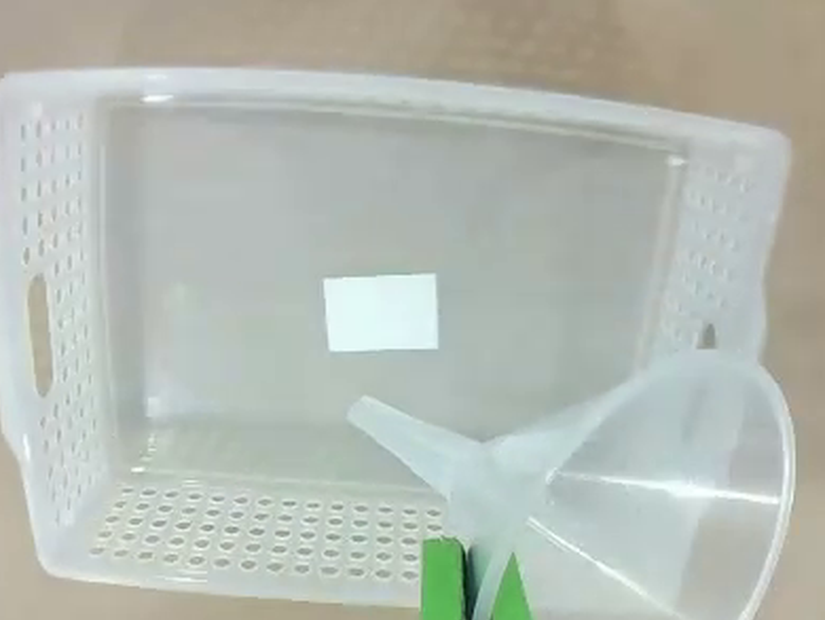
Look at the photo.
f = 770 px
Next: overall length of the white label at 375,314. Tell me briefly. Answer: Tip to tip, the white label at 375,314 measures about 50 mm.
